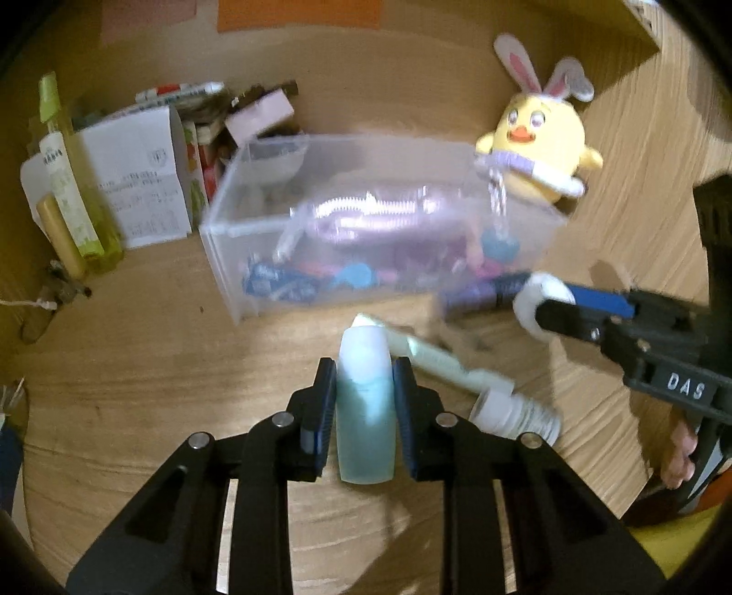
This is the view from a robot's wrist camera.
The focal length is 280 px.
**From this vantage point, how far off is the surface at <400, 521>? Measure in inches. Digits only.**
4.1

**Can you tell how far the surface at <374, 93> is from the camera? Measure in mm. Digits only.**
310

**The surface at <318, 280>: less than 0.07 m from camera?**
no

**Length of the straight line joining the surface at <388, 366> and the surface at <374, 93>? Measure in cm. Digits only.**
36.1

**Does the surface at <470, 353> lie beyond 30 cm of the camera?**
no

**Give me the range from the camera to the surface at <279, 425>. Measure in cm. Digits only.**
7.6

